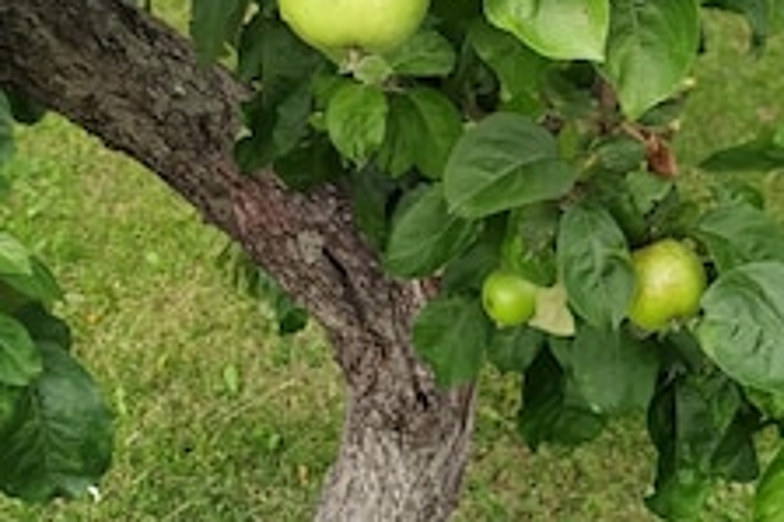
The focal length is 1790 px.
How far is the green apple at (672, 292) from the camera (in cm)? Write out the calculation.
Edge pixels: (666, 239), (666, 332)
Real span ~ 8.8 cm
Span in pixels = 332 - 239 = 93 px
Distance = focal length * real span / span in pixels = 1790 * 8.8 / 93 = 169.4 cm
